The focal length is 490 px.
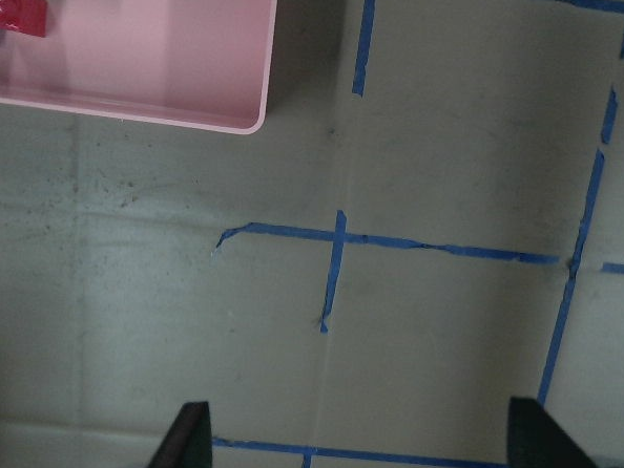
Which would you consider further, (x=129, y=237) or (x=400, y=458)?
(x=400, y=458)

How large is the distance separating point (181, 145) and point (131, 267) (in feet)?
0.426

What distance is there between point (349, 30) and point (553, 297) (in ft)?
1.080

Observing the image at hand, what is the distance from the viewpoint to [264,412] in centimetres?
51.7

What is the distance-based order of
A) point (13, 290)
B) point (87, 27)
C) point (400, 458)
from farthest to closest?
point (400, 458)
point (13, 290)
point (87, 27)

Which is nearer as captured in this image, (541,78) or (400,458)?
(541,78)

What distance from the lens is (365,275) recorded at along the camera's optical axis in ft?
1.592

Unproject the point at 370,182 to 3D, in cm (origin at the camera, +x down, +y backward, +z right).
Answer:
(-5.0, -46.5, 5.6)

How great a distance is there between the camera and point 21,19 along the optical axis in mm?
392

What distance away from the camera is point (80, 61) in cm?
43.8

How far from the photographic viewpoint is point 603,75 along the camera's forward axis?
17.51 inches

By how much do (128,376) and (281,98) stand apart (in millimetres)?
321

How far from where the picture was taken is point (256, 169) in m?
0.461

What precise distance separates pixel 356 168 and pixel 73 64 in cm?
27.1

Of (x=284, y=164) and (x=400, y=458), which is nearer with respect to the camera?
(x=284, y=164)

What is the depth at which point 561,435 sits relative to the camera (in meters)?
0.119

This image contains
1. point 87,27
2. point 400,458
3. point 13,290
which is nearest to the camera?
point 87,27

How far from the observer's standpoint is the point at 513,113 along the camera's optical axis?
452mm

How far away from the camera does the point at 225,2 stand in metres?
0.426

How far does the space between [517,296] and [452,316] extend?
0.068 metres

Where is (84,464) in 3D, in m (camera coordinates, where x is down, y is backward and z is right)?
(0.249, -0.530, -0.246)

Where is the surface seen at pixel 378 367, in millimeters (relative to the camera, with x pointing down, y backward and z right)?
(139, -507, 69)

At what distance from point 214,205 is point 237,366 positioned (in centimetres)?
17.0
